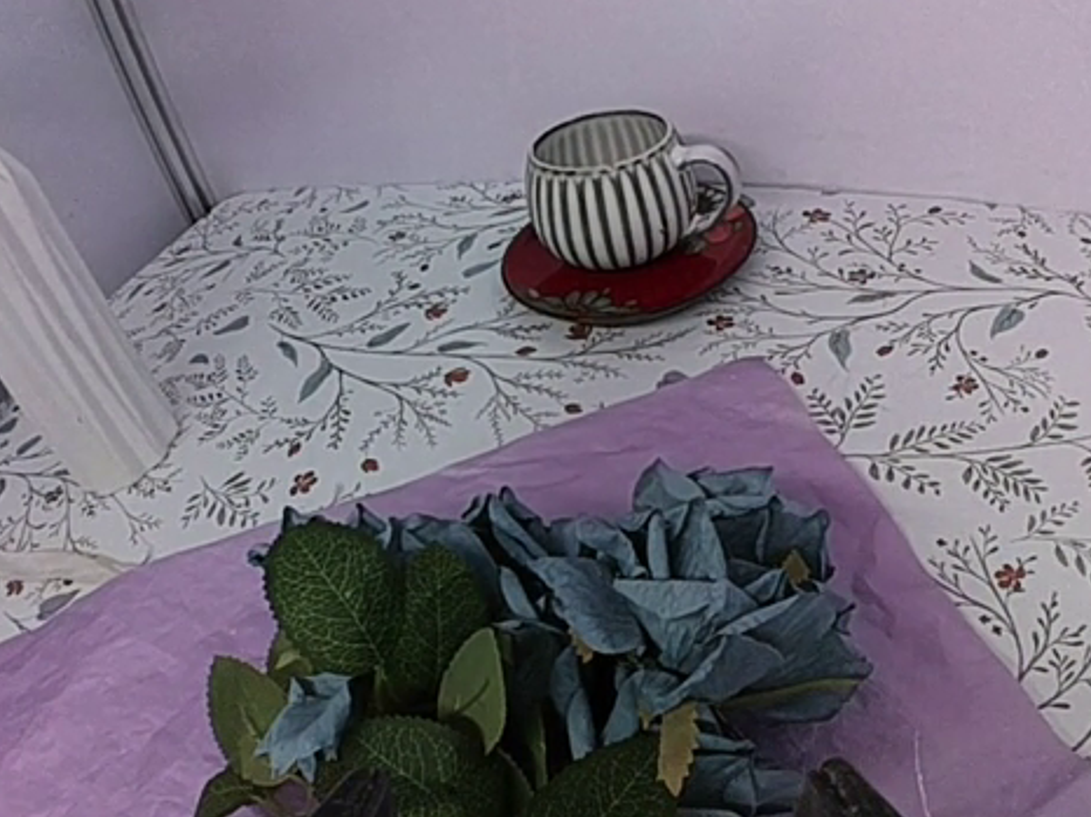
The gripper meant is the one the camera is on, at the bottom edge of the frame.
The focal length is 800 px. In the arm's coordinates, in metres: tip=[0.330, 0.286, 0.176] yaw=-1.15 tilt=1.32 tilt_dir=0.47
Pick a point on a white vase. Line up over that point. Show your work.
White vase: at (17, 284)
Going straight down, the gripper lands: below the image
Offset right in the image ≈ -0.313 m
Offset up in the image ≈ 0.270 m
Image right, in the arm's axes = (cos(yaw), sin(yaw)) = (cos(-1.15), sin(-1.15)) = (0.408, -0.913)
Image up, in the arm's axes = (-sin(yaw), cos(yaw)) = (0.913, 0.408)
Move = offset right × image right + offset up × image up = -0.313 × (0.408, -0.913) + 0.270 × (0.913, 0.408) = (0.119, 0.396) m
Goal = tip + move = (0.330, 0.286) + (0.119, 0.396) = (0.449, 0.682) m
Length of the move = √(0.119² + 0.396²) = 0.413 m
Already lined up (within 0.02 m)? 0.413 ≥ 0.02, so no
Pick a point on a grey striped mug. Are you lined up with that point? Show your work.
Grey striped mug: at (612, 188)
Going straight down, the gripper lands: below the image
Offset right in the image ≈ -0.004 m
Offset up in the image ≈ 0.361 m
Image right, in the arm's axes = (cos(yaw), sin(yaw)) = (cos(-1.15), sin(-1.15)) = (0.408, -0.913)
Image up, in the arm's axes = (-sin(yaw), cos(yaw)) = (0.913, 0.408)
Move = offset right × image right + offset up × image up = -0.004 × (0.408, -0.913) + 0.361 × (0.913, 0.408) = (0.328, 0.151) m
Goal = tip + move = (0.330, 0.286) + (0.328, 0.151) = (0.658, 0.437) m
Length of the move = √(0.328² + 0.151²) = 0.361 m
Lined up (within 0.02 m)? 0.361 ≥ 0.02, so no
